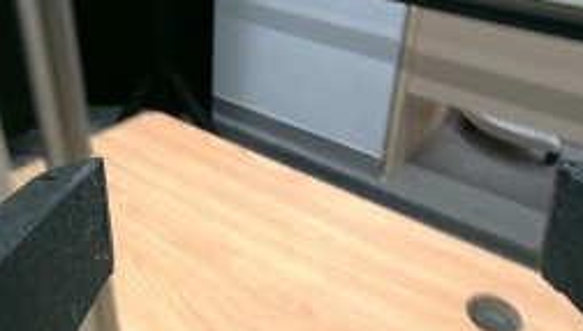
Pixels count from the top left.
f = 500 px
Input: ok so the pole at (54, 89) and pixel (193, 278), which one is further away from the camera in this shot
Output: Pixel (193, 278) is farther.
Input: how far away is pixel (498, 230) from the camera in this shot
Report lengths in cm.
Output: About 154.0 cm.
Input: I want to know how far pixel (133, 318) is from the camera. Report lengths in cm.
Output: It's 44.2 cm away.
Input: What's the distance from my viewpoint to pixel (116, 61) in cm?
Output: 179.3 cm.
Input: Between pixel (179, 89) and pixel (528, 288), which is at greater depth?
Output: It would be pixel (179, 89).
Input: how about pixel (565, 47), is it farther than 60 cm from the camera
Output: yes
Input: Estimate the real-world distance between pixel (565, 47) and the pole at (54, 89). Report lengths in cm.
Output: My estimate is 134.5 cm.
